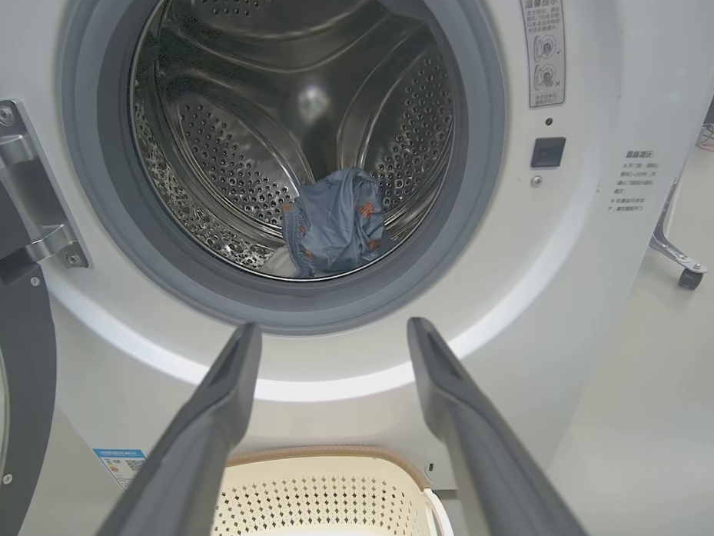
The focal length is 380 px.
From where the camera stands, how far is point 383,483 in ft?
1.542

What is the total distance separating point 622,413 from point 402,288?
0.653 meters

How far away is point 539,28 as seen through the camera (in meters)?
0.252

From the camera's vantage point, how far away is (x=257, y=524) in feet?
1.523

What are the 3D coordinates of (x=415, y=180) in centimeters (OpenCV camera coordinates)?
(10.5, -15.6, 69.5)

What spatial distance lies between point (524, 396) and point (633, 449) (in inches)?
16.98

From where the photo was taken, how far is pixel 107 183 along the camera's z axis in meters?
0.296

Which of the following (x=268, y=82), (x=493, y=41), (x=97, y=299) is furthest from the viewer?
(x=268, y=82)

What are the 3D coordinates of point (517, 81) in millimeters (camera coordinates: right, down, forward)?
(111, -129, 272)

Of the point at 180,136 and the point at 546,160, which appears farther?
the point at 180,136

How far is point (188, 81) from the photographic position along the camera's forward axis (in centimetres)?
58.9

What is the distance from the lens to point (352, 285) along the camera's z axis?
15.04 inches

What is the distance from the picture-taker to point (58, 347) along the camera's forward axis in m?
0.368

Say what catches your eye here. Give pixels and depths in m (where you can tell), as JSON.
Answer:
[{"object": "grey gasket", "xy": [110, 222], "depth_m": 0.312}, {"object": "clothes", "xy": [337, 222]}, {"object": "drum", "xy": [264, 108], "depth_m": 0.610}]

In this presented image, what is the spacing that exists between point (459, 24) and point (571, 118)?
104mm

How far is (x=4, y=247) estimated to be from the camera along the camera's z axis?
0.846 ft

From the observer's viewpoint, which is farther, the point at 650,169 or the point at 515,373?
the point at 515,373

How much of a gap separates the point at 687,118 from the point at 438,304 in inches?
8.96
